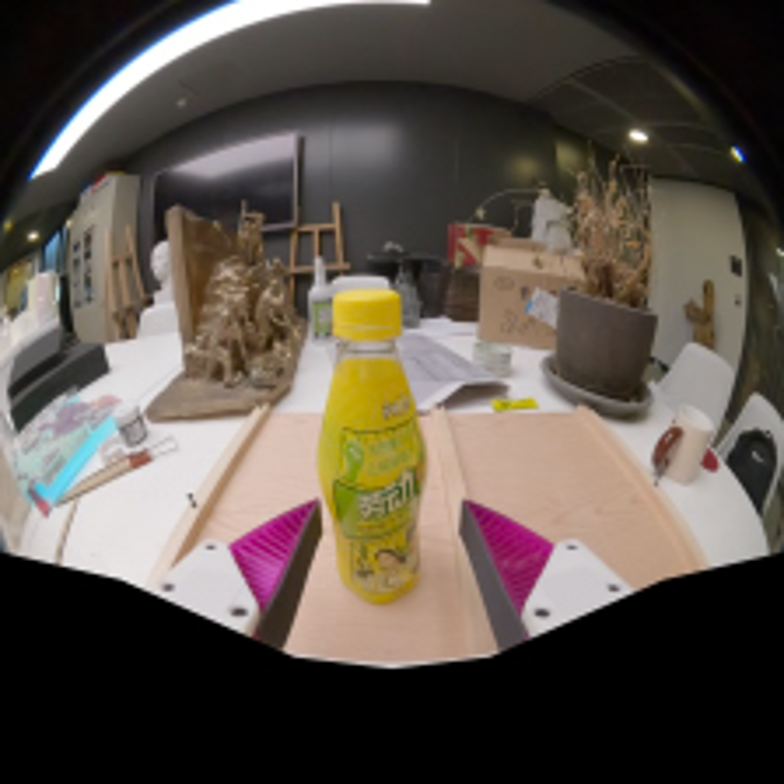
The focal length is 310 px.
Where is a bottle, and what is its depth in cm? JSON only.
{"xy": [372, 449], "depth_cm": 14.2}
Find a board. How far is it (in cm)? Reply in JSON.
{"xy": [579, 491], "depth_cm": 30.7}
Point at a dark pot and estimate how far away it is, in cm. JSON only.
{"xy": [603, 344], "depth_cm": 43.4}
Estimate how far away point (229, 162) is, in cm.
172.0
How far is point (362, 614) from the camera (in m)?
0.193
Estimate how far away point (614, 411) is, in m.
0.438
